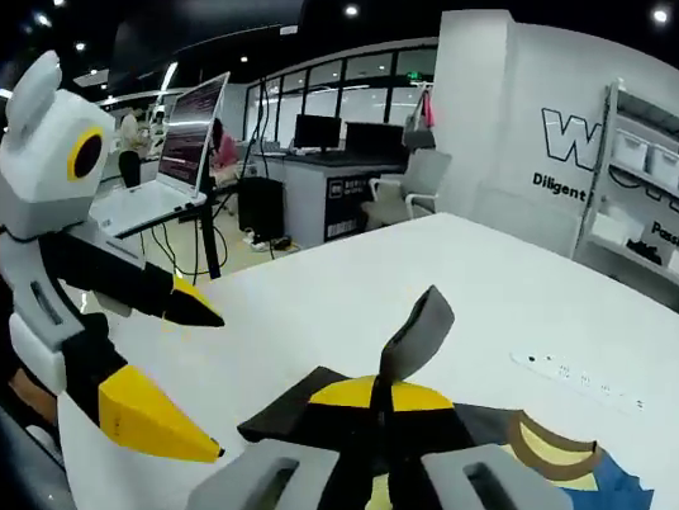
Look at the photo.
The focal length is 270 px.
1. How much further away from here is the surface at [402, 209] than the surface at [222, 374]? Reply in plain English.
Something like 1.750 m.
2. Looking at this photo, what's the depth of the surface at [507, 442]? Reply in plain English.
I'd say 0.181 m.
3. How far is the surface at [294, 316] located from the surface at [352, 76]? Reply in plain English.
About 4.242 m, straight-line.
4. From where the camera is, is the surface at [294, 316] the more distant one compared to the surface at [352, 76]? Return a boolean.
false
